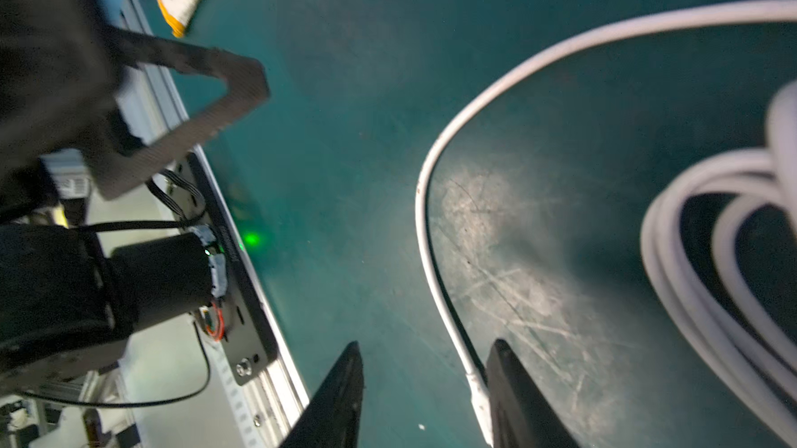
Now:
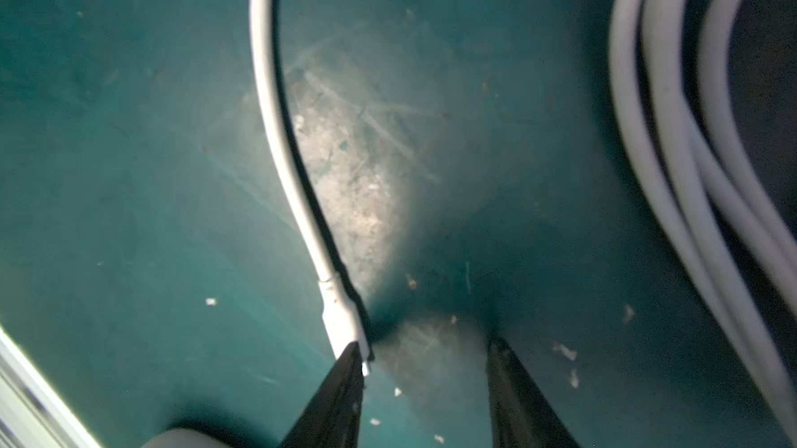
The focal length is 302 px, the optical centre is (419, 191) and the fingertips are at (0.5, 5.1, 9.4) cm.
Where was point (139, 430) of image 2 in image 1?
out of view
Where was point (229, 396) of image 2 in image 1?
out of view
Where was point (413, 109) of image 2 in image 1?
[542, 326]
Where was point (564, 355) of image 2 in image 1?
out of view
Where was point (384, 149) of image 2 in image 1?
[524, 348]
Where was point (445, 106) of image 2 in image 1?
[562, 327]
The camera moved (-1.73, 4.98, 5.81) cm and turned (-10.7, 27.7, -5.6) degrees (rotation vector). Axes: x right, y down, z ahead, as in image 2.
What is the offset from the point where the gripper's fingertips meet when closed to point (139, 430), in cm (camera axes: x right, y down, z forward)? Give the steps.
Match in image 1: out of view, so can't triangulate
Depth ≈ 12.9 cm
Right of the camera ≈ -12.0 cm
Down from the camera ≈ 9.6 cm
From the fingertips = (right, down, depth) - fingertips = (-12.0, 9.6, 12.9) - (0.5, 5.1, 9.4) = (-12.5, 4.5, 3.5) cm
Between the fingers? no
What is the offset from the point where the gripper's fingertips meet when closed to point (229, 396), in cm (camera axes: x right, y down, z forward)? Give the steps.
Match in image 1: out of view, so can't triangulate
Depth ≈ 11.8 cm
Right of the camera ≈ -7.5 cm
Down from the camera ≈ 7.5 cm
From the fingertips = (right, down, depth) - fingertips = (-7.5, 7.5, 11.8) - (0.5, 5.1, 9.4) = (-8.0, 2.4, 2.4) cm
Between the fingers? no
